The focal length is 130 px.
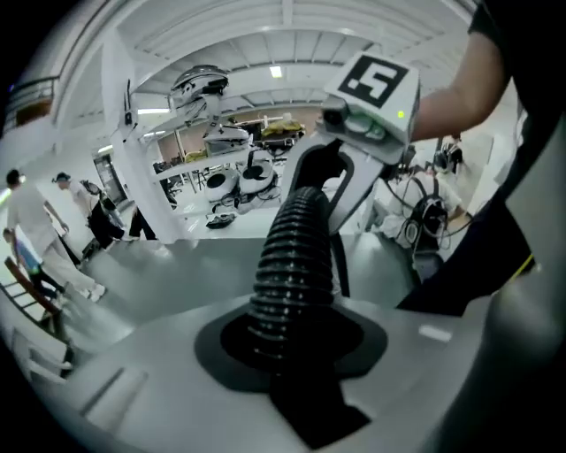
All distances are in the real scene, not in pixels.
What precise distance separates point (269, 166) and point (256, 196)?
12.87 inches

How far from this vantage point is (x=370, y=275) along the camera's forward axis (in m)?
0.851

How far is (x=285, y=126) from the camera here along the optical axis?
739mm

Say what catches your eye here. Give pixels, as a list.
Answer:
- hose [291, 257]

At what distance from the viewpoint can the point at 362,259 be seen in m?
0.969

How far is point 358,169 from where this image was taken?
0.124 meters

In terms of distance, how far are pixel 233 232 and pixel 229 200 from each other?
0.567 m

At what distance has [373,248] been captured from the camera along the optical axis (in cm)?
104.4

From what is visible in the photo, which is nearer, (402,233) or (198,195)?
(402,233)

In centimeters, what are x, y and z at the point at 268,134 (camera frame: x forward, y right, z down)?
(78.9, -12.5, -62.2)

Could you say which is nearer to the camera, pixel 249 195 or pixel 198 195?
pixel 249 195

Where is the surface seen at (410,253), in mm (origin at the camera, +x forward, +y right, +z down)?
(905, 1076, 236)

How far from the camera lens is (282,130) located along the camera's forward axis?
29.66 inches

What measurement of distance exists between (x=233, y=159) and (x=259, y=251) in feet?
2.424

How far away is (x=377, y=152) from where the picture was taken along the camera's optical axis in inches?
4.32

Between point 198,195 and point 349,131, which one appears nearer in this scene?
point 349,131

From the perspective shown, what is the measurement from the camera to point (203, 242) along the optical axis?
48.21 inches

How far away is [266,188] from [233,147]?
51.0 centimetres
